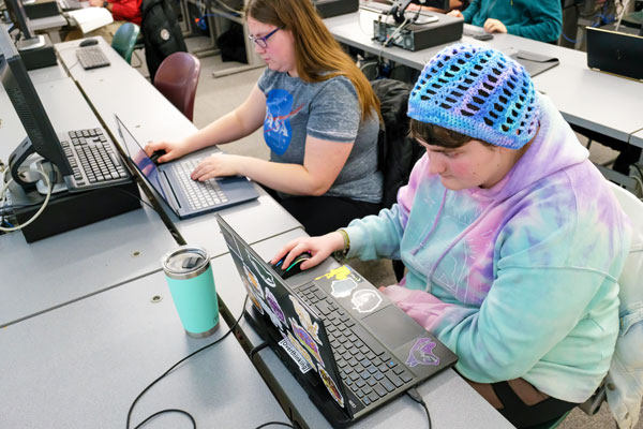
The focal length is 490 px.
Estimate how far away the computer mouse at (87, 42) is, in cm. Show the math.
Endpoints: (78, 44), (98, 41)
Actual span ~ 12.4 cm
Apparent span = sqrt((98 - 78)**2 + (44 - 41)**2) = 20 px
Distance = focal length * actual span / apparent span = 490 * 12.4 / 20 = 303.8 cm
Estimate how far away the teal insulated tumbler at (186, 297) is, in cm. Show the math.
Endpoints: (182, 246), (204, 337)
Actual span ~ 17.0 cm
Apparent span = sqrt((204 - 182)**2 + (337 - 246)**2) = 94 px
Distance = focal length * actual span / apparent span = 490 * 17.0 / 94 = 88.6 cm
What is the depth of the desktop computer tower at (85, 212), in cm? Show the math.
Endpoints: (17, 222), (137, 184)
Actual span ~ 33.1 cm
Apparent span = sqrt((137 - 17)**2 + (222 - 184)**2) = 126 px
Distance = focal length * actual span / apparent span = 490 * 33.1 / 126 = 128.7 cm
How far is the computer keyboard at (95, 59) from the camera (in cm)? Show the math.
Endpoints: (78, 62), (106, 56)
Actual span ~ 16.0 cm
Apparent span = sqrt((106 - 78)**2 + (62 - 56)**2) = 29 px
Distance = focal length * actual span / apparent span = 490 * 16.0 / 29 = 270.3 cm
